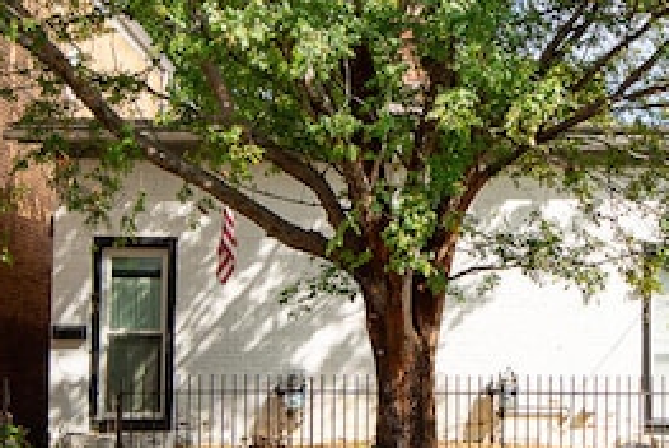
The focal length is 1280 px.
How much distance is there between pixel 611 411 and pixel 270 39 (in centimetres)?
926

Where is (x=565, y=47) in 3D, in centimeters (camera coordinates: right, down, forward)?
(178, -136, 974)

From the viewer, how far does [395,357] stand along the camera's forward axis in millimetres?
10513

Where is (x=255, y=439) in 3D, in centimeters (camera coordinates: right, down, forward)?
(-94, 259, 1555)

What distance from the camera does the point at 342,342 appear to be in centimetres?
1631

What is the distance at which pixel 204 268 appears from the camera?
16.4 m

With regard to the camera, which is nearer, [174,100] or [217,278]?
[174,100]

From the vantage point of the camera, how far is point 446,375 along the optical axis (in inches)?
634

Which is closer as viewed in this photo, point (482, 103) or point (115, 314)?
point (482, 103)

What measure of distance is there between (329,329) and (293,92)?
7.21m

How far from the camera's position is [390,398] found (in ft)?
34.8

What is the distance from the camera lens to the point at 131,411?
53.3 ft

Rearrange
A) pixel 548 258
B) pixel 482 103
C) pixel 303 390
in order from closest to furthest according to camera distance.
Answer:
pixel 482 103 → pixel 548 258 → pixel 303 390

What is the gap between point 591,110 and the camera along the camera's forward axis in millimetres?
9745

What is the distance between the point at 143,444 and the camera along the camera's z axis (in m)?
16.0

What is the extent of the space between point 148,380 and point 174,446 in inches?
37.7

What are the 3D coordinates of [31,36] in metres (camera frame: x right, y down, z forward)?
(-2.16, -1.34, 9.36)

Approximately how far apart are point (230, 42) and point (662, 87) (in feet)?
13.1

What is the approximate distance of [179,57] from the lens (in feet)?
28.3

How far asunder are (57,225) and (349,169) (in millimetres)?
7826

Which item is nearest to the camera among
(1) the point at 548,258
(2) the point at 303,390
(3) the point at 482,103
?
(3) the point at 482,103

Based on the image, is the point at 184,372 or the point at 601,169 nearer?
the point at 601,169

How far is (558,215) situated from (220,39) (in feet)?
30.1
